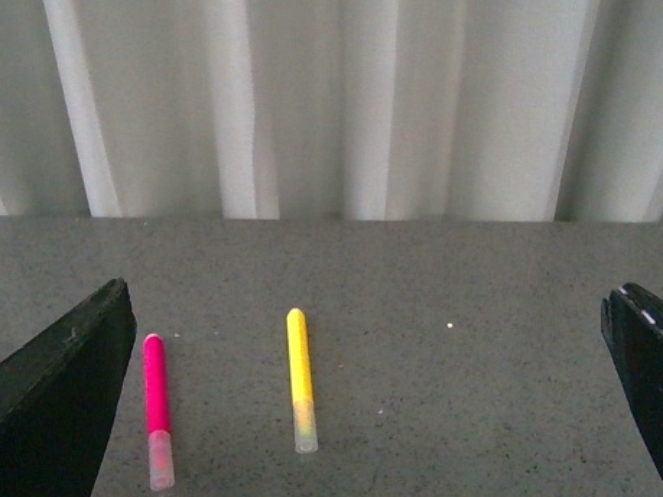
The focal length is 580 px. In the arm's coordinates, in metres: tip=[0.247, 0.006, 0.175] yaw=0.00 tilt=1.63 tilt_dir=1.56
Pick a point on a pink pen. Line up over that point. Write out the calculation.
Pink pen: at (156, 408)
Where the gripper would land: below the picture
Gap right in the picture: about -0.129 m
Gap up in the picture: about 0.216 m
Picture right, in the arm's axes = (cos(yaw), sin(yaw)) = (cos(0.00), sin(0.00)) = (1.000, 0.000)
Picture up, in the arm's axes = (-sin(yaw), cos(yaw)) = (0.000, 1.000)
Move = gap right * picture right + gap up * picture up = -0.129 * (1.000, 0.000) + 0.216 * (0.000, 1.000) = (-0.129, 0.216) m
New position = tip + move = (0.247, 0.006) + (-0.129, 0.216) = (0.118, 0.222) m
Distance to move = sqrt((-0.129)^2 + 0.216^2) = 0.252 m
Lined up already (within 0.02 m)? 0.252 >= 0.02, so no
